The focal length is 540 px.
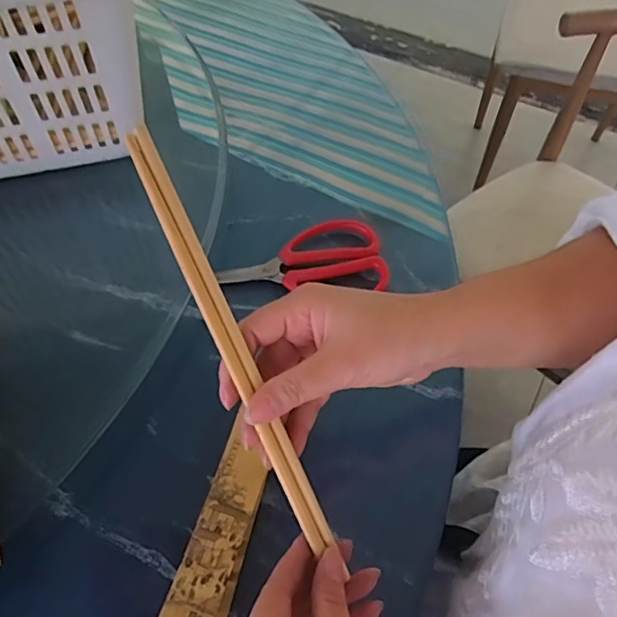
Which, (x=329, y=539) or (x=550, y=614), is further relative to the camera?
(x=329, y=539)

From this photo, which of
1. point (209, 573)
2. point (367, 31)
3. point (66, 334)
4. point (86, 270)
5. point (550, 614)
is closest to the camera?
point (550, 614)

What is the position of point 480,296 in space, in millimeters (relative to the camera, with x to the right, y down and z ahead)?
(101, -7, 319)

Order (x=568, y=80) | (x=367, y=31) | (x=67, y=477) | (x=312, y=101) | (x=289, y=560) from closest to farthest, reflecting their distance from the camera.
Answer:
(x=289, y=560) < (x=67, y=477) < (x=312, y=101) < (x=568, y=80) < (x=367, y=31)

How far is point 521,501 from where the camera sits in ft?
0.96

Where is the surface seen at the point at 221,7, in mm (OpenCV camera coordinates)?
(-136, -470, 847)

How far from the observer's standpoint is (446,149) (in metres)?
1.80

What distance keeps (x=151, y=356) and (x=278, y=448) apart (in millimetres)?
173

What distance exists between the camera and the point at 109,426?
1.297 feet

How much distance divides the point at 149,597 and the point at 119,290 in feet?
0.78

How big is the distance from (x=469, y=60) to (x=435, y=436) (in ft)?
6.91

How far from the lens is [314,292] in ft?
0.98

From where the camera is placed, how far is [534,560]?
0.26 meters

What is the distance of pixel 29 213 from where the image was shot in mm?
522

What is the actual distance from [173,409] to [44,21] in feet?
0.94

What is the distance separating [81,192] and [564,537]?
0.48 metres

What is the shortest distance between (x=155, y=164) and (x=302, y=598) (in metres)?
0.24

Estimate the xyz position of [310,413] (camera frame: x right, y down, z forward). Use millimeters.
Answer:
(1, 60, 309)

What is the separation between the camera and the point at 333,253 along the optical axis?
1.551 ft

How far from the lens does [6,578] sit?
13.34 inches

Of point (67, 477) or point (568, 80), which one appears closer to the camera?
point (67, 477)

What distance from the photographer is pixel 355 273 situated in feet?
1.54

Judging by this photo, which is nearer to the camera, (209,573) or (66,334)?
(209,573)
